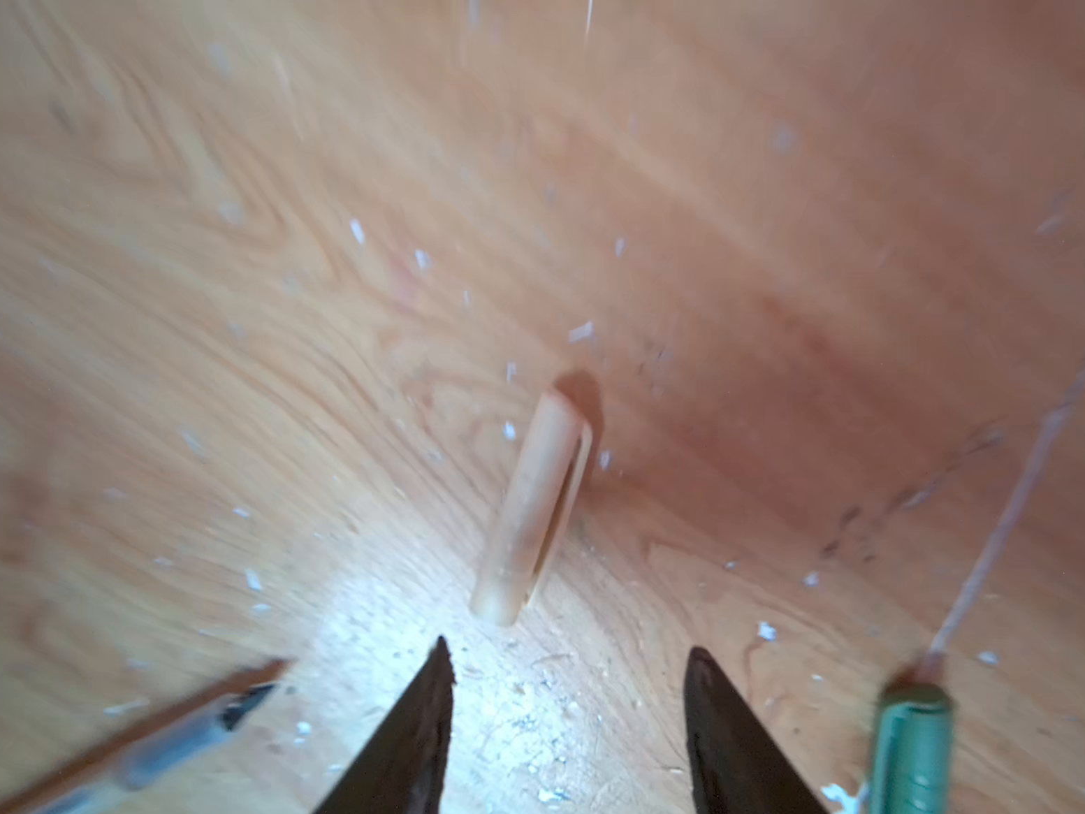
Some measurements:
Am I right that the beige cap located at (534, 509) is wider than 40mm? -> No
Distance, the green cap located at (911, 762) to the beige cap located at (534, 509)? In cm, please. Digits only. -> 11.9
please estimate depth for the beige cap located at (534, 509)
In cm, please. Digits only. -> 13.0
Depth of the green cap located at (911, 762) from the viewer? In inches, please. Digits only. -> 4.9
